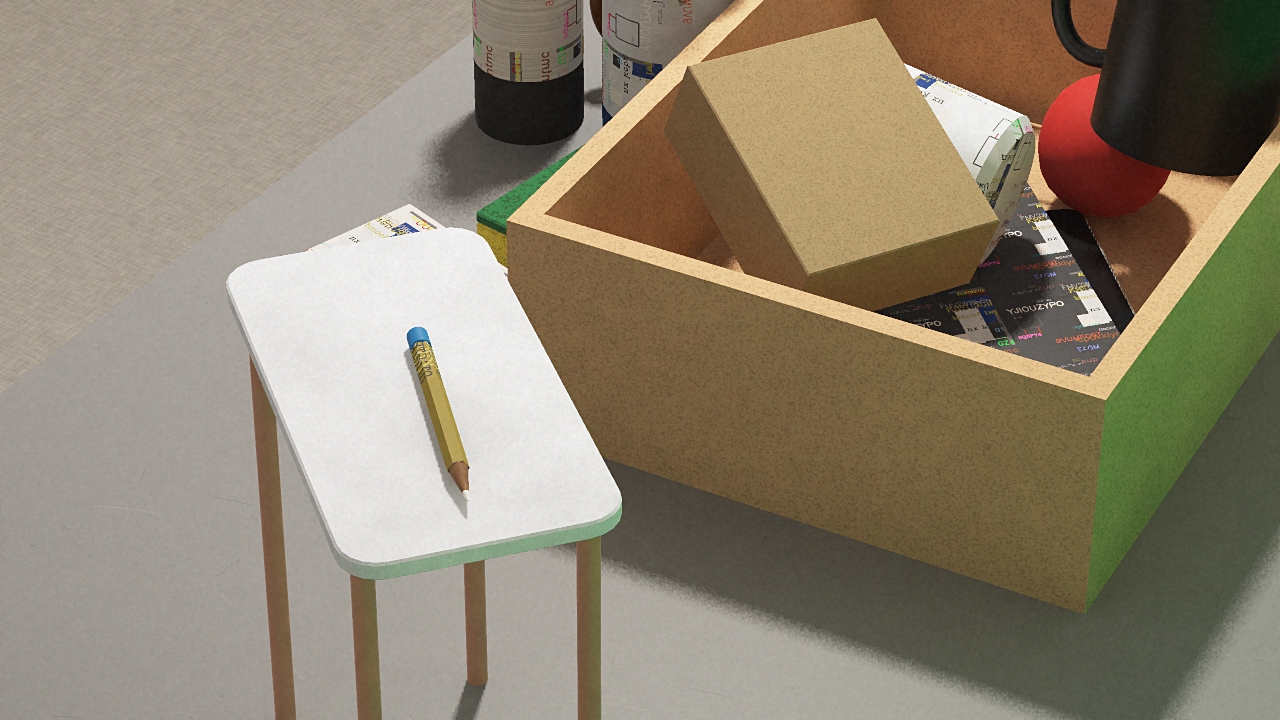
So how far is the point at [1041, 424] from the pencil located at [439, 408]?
0.34 m
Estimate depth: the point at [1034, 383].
1.57 m
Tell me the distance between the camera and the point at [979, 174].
1.74 m
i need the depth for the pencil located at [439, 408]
1.35 m
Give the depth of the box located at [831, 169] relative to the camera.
1.66 m
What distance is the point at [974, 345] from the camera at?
1.59 m
